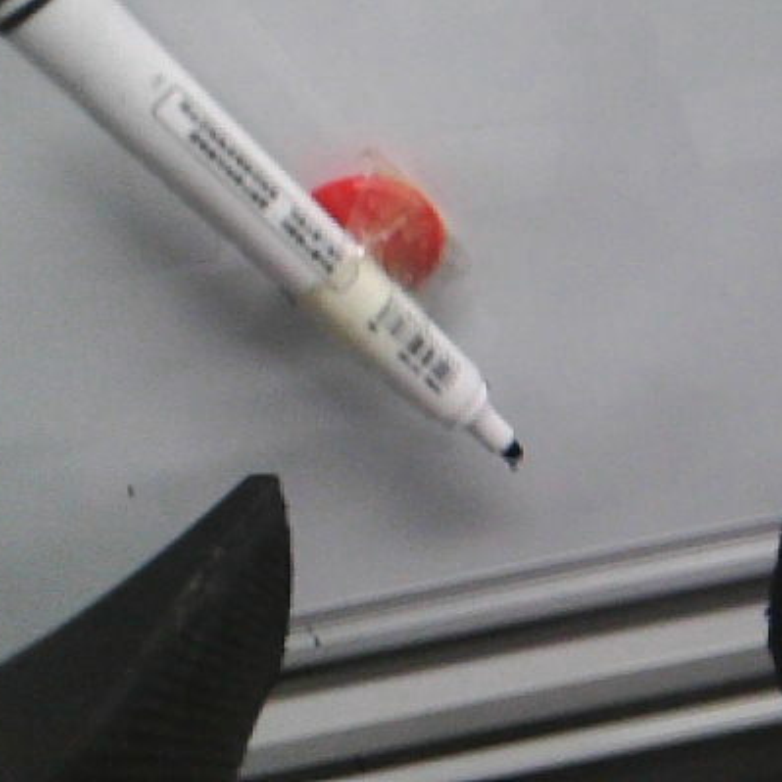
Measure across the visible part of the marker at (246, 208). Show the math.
True span ≈ 1.4 cm
Edges: (224, 234), (282, 170)
Apparent span = √((282 - 224)² + (234 - 170)²) = 86 px
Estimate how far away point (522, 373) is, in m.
0.22
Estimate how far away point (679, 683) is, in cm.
30.4
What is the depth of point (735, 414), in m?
0.24
